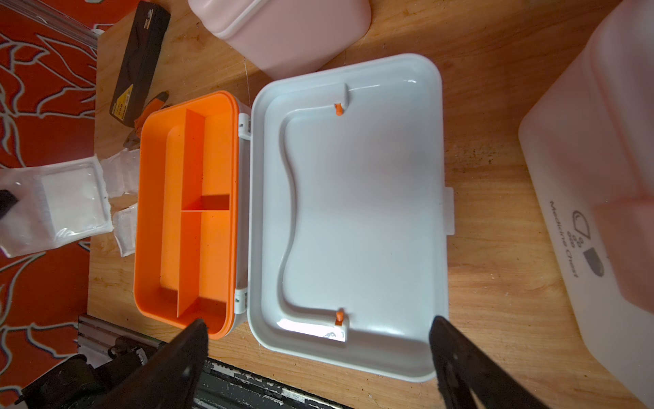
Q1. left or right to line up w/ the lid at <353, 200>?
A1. right

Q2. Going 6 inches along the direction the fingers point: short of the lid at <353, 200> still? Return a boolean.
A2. false

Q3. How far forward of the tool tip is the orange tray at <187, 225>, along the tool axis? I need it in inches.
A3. 5.8 inches

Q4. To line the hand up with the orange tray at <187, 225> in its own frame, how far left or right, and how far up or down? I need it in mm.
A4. left 146 millimeters / down 46 millimeters

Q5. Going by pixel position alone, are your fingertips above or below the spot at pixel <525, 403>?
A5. above

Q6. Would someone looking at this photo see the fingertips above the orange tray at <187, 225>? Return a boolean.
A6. false

